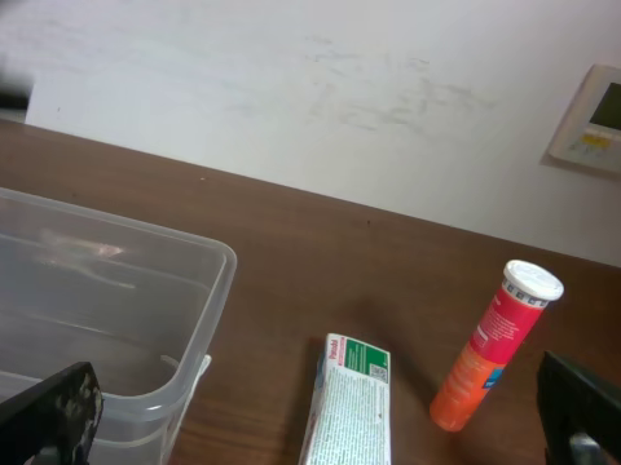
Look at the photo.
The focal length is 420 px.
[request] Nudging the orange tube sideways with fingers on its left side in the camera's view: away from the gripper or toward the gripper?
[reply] Away from the gripper.
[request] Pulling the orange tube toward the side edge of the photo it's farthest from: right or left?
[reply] Left.
